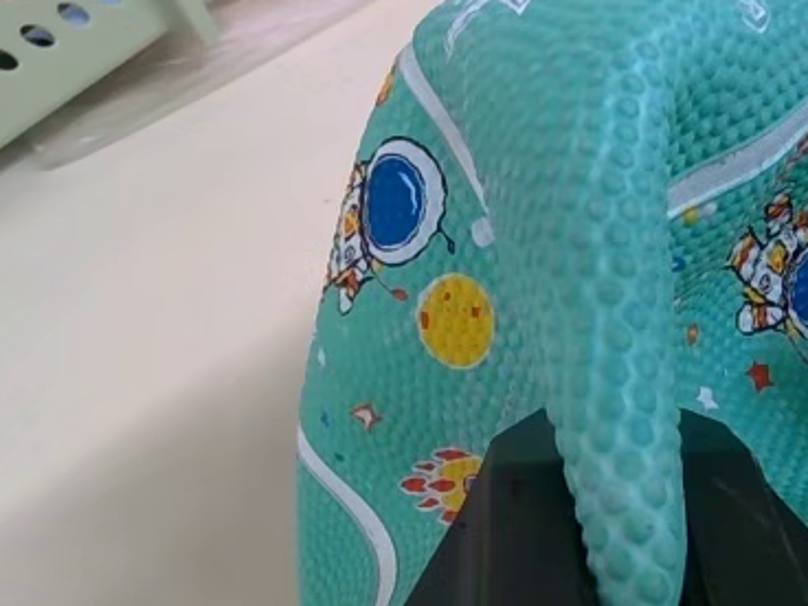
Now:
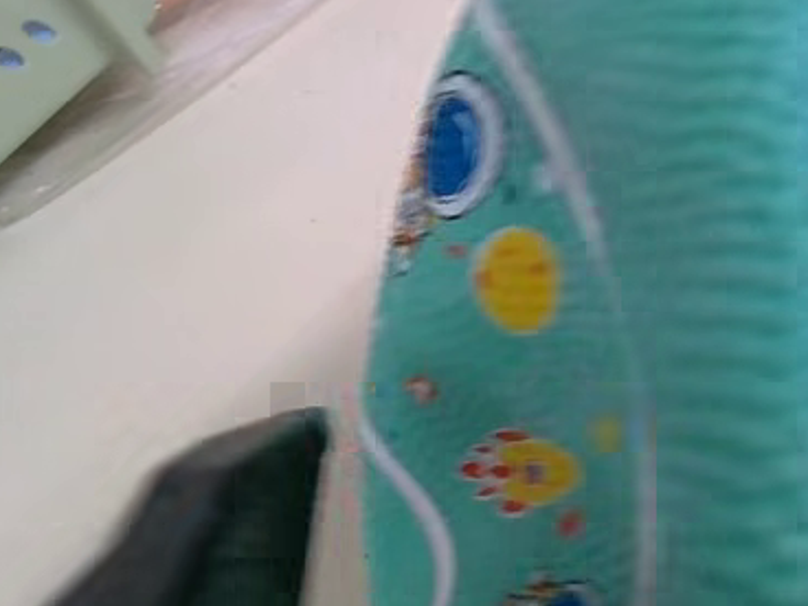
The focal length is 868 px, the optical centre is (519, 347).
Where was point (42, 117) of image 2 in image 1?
[98, 73]
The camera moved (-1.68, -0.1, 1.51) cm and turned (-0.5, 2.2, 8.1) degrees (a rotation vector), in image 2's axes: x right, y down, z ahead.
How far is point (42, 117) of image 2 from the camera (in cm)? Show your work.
Same point in image 1: (98, 73)
Lens distortion: small
Corrected for the turn = (98, 73) rotated by (0.5, -2.2, -8.1) degrees = (19, 125)
Parallax in x = 19 − 42 = -23 px
Pixels from centre = 19 − 519 = -500 px
Depth = (focal length × move right − pixels from centre × move ahead) / parallax = (868 × (-1.68) − (-500) × 1.51) / (-23) = (-1458.24 − (-755)) / (-23) = -703.24 / (-23) = 30.6 cm
